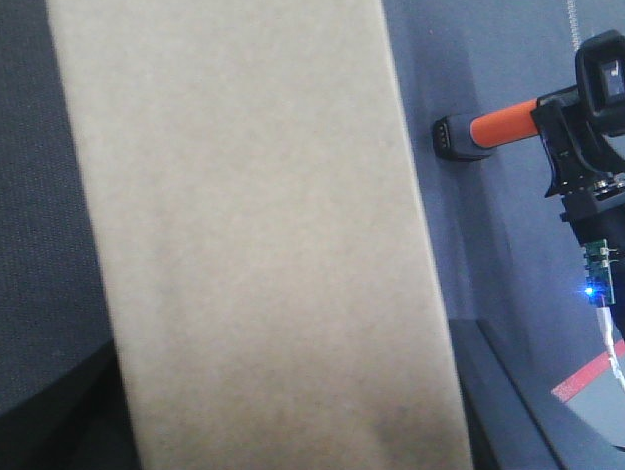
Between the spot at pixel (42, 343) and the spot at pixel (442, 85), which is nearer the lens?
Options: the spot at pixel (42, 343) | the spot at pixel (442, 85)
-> the spot at pixel (42, 343)
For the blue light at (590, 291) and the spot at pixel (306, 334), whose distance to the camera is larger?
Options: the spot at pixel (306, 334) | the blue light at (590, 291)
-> the blue light at (590, 291)
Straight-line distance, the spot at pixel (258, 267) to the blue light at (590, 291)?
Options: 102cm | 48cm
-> 48cm
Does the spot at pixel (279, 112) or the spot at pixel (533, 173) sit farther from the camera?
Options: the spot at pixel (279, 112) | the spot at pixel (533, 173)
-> the spot at pixel (533, 173)
